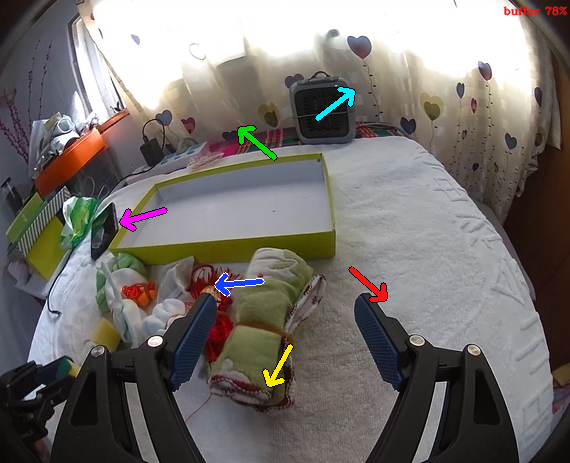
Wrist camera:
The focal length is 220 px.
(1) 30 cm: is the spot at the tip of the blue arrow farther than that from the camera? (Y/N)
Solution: N
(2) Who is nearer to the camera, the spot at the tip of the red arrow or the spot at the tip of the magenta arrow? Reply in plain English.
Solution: the spot at the tip of the red arrow
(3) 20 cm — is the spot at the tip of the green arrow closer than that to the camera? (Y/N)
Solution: N
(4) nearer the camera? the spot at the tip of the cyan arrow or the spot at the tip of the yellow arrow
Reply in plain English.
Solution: The spot at the tip of the yellow arrow, it seems.
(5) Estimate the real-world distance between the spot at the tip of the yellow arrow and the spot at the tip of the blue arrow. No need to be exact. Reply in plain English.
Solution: About 11 cm.
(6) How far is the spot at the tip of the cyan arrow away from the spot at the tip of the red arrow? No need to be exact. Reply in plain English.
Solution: Approximately 50 cm.
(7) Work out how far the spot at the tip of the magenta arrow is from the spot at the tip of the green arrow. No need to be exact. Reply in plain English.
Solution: I get 37 cm.
